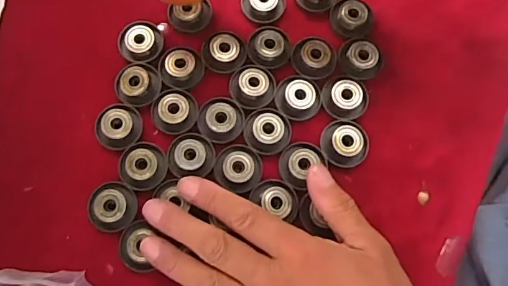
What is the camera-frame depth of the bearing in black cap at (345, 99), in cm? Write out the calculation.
Opposite edges: (321, 99), (368, 99)
Actual span parallel to the image plane ≈ 3.4 cm
Apparent span = 368 − 321 = 47 px
Focal length ≈ 440 px
Depth = focal length × actual span / apparent span = 440 × 3.4 / 47 = 31.8 cm
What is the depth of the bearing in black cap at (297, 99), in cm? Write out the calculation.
Opposite edges: (274, 99), (320, 99)
Actual span parallel to the image plane ≈ 3.3 cm
Apparent span = 320 − 274 = 46 px
Depth = focal length × actual span / apparent span = 440 × 3.3 / 46 = 31.6 cm
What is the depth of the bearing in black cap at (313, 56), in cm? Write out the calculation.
Opposite edges: (290, 59), (336, 59)
Actual span parallel to the image plane ≈ 3.4 cm
Apparent span = 336 − 290 = 46 px
Depth = focal length × actual span / apparent span = 440 × 3.4 / 46 = 32.5 cm
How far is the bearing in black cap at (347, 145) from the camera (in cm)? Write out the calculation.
Opposite edges: (319, 145), (369, 145)
Actual span parallel to the image plane ≈ 3.4 cm
Apparent span = 369 − 319 = 50 px
Depth = focal length × actual span / apparent span = 440 × 3.4 / 50 = 29.9 cm
